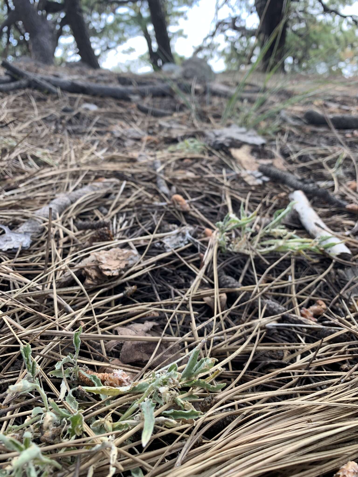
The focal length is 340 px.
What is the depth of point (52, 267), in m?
0.230
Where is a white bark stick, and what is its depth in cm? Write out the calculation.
Pixel: (318, 226)
Edges: (290, 193), (346, 260)
Size in the image = sqrt((346 - 290)^2 + (260 - 193)^2) = 87 px
True size ≈ 7.5 cm
Depth = focal length * true size / size in the image = 340 * 7.5 / 87 = 29.3 cm
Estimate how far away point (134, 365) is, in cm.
19.2
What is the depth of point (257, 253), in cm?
26.6
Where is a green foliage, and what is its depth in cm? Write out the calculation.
Pixel: (160, 396)
Edges: (91, 428), (215, 371)
Size in the image = sqrt((215 - 91)^2 + (428 - 371)^2) = 136 px
True size ≈ 6.2 cm
Depth = focal length * true size / size in the image = 340 * 6.2 / 136 = 15.5 cm
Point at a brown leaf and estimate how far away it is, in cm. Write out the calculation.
Pixel: (145, 346)
Edges: (115, 330), (179, 356)
Size in the image = sqrt((179 - 115)^2 + (356 - 330)^2) = 69 px
True size ≈ 4.0 cm
Depth = focal length * true size / size in the image = 340 * 4.0 / 69 = 19.7 cm
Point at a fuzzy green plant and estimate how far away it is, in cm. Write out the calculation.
Pixel: (143, 406)
Edges: (0, 435), (217, 374)
Size in the image = sqrt((217 - 0)^2 + (435 - 374)^2) = 225 px
True size ≈ 10.0 cm
Depth = focal length * true size / size in the image = 340 * 10.0 / 225 = 15.1 cm
